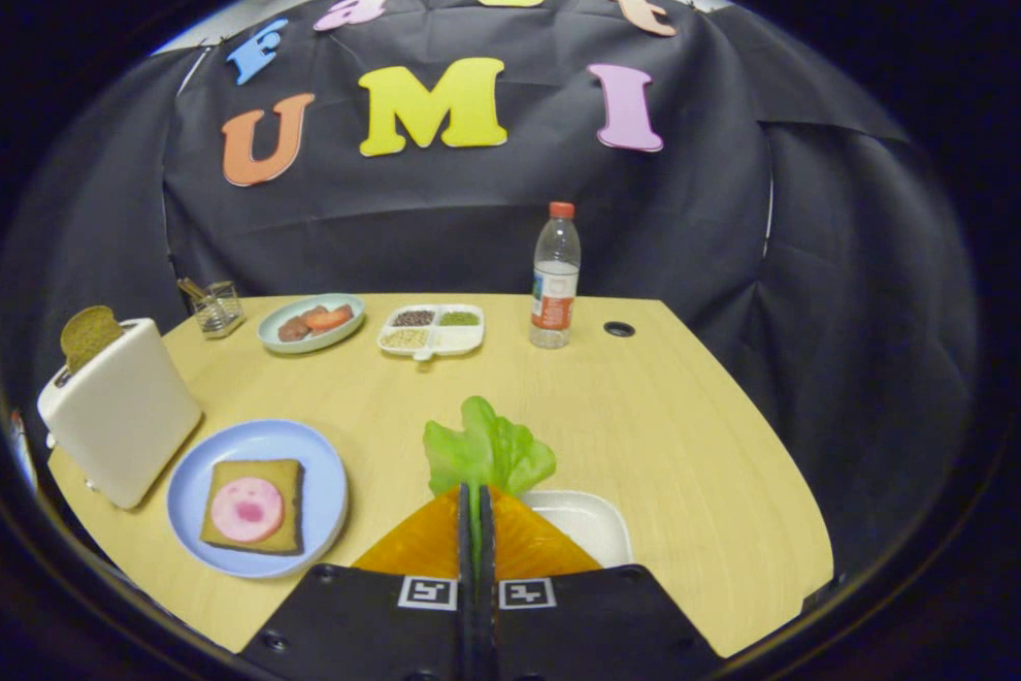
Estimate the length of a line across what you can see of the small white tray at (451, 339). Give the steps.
True size ≈ 16.6 cm
Opposite edges: (379, 334), (483, 330)
Size in the image = √((483 − 379)² + (334 − 330)²) = 104 px
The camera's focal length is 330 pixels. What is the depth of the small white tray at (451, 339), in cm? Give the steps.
Depth = focal length × true size ÷ size in the image = 330 × 16.6 ÷ 104 = 52.7 cm
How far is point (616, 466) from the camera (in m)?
0.289
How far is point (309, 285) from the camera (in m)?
0.803
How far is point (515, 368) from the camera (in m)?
0.449
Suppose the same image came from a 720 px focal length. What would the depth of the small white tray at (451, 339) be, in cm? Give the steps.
Depth = focal length × true size ÷ size in the image = 720 × 16.6 ÷ 104 = 114.9 cm
